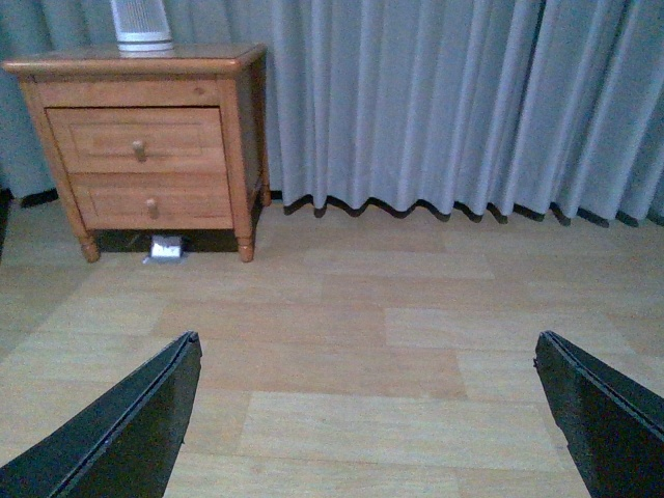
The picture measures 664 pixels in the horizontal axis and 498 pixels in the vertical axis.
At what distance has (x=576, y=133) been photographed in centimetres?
119.1

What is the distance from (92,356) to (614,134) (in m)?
1.431

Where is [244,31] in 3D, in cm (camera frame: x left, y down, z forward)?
(23.5, -59.4, 109.5)

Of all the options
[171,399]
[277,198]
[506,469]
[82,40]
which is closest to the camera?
[171,399]

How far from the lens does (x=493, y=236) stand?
124.9 centimetres

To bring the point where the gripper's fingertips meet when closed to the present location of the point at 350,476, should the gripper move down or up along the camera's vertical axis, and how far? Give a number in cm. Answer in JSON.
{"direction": "down", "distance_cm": 31.3}

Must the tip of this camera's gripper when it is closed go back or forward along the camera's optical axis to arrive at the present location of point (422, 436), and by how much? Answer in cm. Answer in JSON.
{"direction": "forward", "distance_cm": 57.8}

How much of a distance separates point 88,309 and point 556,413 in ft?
3.493

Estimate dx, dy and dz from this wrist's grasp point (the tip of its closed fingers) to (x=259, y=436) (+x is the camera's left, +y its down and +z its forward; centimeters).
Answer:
(12.7, 27.7, 57.5)

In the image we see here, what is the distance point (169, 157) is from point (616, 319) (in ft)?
3.535

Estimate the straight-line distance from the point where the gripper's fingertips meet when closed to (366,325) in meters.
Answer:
0.825

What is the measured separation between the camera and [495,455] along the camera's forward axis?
25.49 inches

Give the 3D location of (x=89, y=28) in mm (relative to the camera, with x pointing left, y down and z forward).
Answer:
(644, -599, 1085)

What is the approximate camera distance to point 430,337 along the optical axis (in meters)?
0.881

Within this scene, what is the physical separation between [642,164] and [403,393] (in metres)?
1.047

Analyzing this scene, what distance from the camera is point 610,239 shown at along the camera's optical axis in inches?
48.43

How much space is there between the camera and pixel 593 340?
874 mm

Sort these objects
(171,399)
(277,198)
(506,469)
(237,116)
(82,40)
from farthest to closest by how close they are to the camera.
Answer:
(277,198) > (82,40) > (237,116) > (506,469) > (171,399)

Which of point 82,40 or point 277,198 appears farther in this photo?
point 277,198

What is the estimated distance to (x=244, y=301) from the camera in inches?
38.55

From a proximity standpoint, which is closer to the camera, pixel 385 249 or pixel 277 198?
pixel 385 249

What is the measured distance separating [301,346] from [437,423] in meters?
0.306

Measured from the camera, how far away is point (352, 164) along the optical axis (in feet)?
4.176

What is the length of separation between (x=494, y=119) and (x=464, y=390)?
0.766 metres

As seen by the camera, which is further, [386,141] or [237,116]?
[386,141]

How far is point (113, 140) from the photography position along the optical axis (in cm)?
90.8

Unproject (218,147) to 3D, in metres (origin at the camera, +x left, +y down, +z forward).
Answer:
(0.255, -0.238, 0.923)
